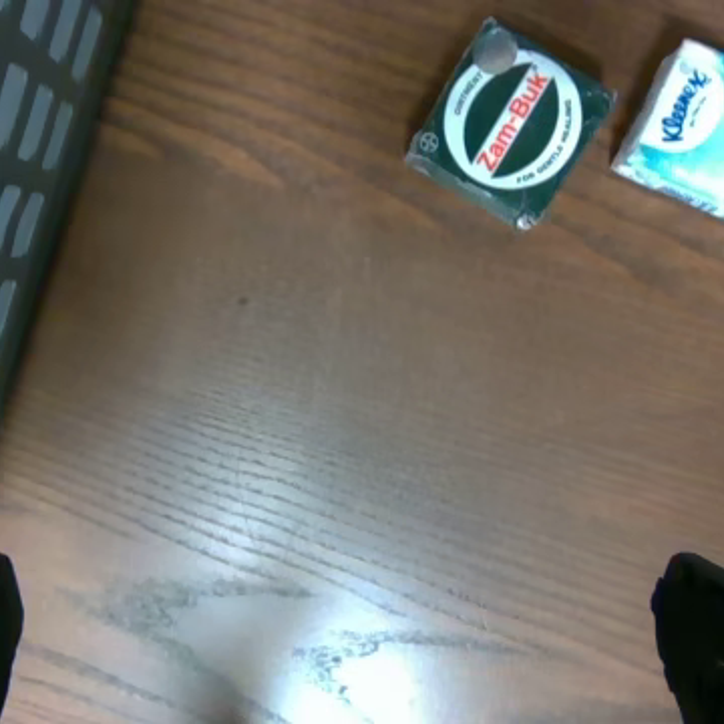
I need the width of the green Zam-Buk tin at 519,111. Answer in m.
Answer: 0.060 meters
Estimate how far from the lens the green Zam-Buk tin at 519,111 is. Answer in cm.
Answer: 26.3 centimeters
